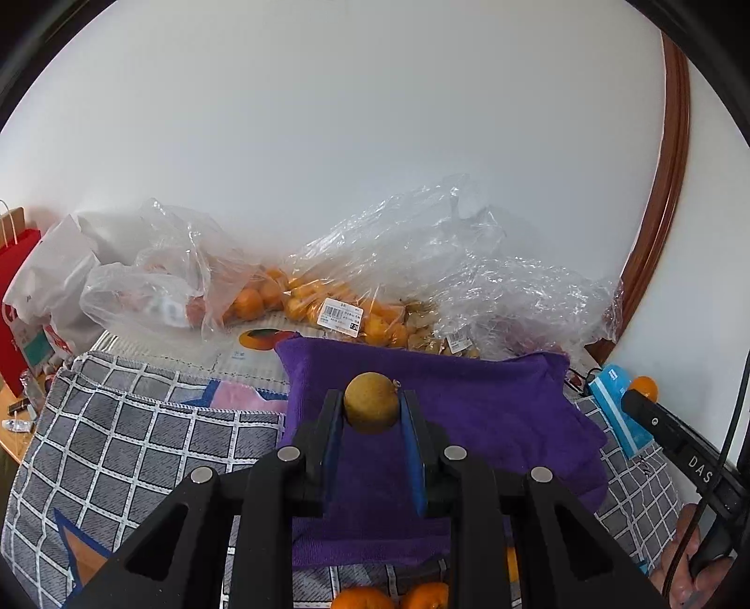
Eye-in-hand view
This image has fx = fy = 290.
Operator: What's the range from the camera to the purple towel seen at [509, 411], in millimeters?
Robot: 319 millimeters
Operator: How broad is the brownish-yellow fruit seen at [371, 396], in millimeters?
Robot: 21 millimeters
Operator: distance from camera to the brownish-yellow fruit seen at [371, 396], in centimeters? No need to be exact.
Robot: 11 centimeters
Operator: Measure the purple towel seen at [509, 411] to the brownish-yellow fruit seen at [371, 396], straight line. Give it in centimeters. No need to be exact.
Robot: 29 centimeters
